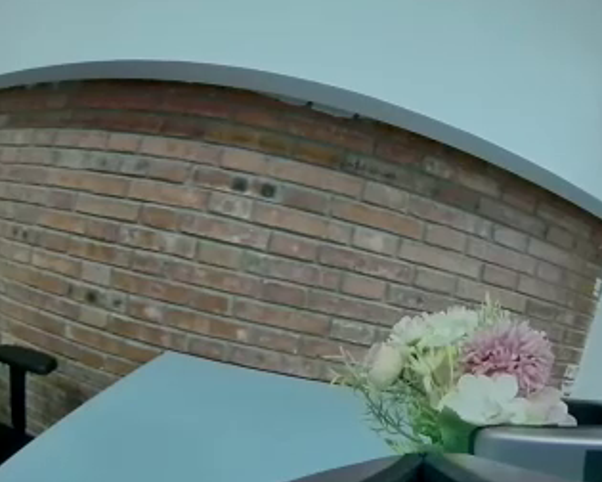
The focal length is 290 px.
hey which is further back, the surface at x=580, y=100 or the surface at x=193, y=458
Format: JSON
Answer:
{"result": "surface at x=580, y=100"}
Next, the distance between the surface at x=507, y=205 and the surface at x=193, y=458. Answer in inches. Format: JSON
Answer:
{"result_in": 35.1}
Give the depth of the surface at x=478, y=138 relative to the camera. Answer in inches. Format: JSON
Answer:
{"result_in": 22.3}
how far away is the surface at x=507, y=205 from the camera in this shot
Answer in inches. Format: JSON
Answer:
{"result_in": 26.1}
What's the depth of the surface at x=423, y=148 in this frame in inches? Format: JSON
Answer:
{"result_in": 27.8}
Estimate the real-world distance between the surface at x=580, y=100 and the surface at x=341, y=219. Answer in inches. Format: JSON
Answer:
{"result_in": 28.7}
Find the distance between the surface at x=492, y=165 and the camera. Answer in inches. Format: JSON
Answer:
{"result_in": 26.6}
